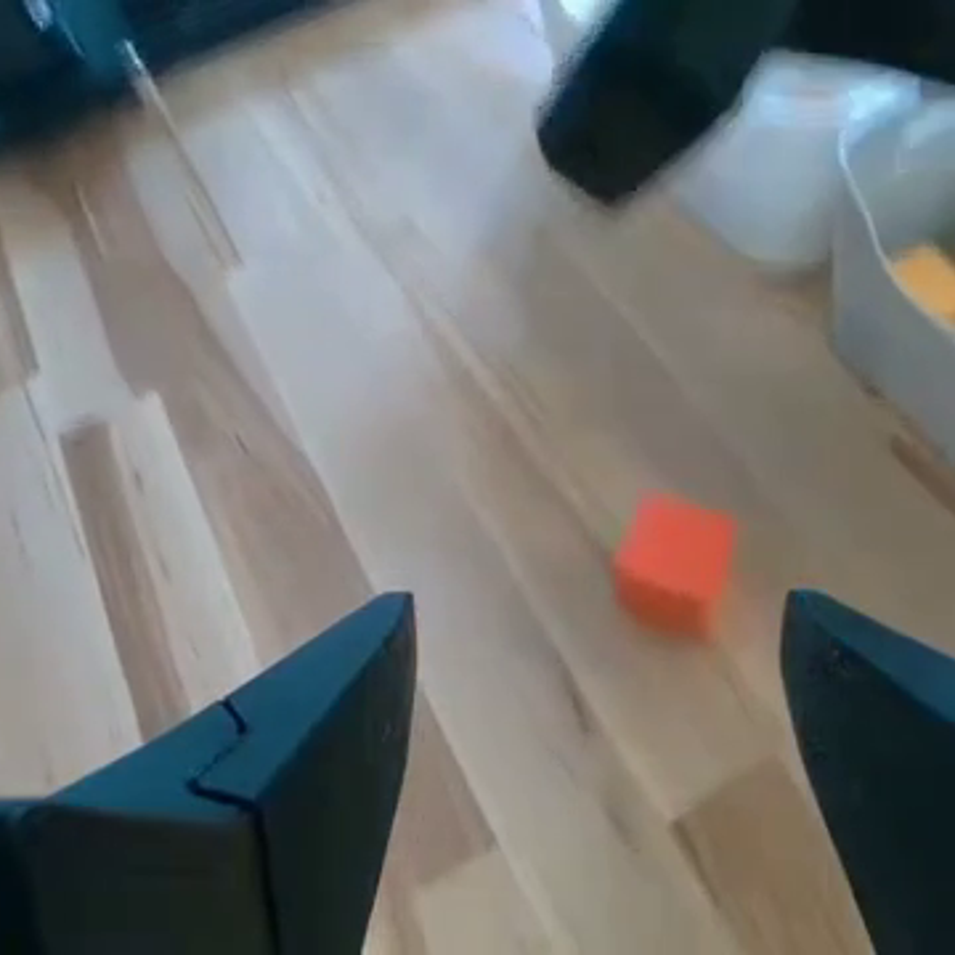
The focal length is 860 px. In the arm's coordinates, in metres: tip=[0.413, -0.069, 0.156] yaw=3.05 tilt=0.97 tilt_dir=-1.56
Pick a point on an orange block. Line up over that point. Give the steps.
Orange block: pixel (677, 547)
Spot straight below the gripper: (653, 866)
Error right in the image: about 0.014 m
Error up in the image: about 0.084 m
Image right, in the arm's axes = (cos(yaw), sin(yaw)) = (cos(3.05), sin(3.05)) = (-0.996, 0.091)
Image up, in the arm's axes = (-sin(yaw), cos(yaw)) = (-0.091, -0.996)
Move = error right * image right + error up * image up = 0.014 * (-0.996, 0.091) + 0.084 * (-0.091, -0.996) = (-0.022, -0.082) m
New position = tip + move = (0.413, -0.069) + (-0.022, -0.082) = (0.391, -0.151) m
Length of the move = sqrt((-0.022)^2 + (-0.082)^2) = 0.085 m
Lined up before moving (within 0.02 m)? 0.085 >= 0.02, so no
